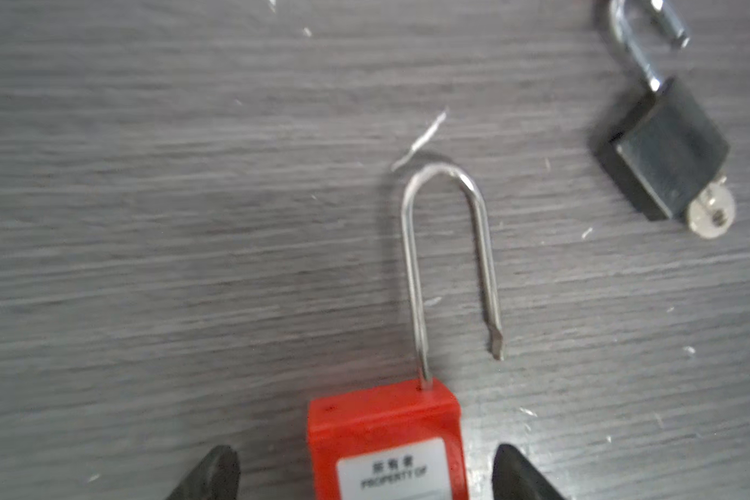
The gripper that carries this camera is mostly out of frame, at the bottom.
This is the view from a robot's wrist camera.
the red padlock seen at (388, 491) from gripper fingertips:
0.9 centimetres
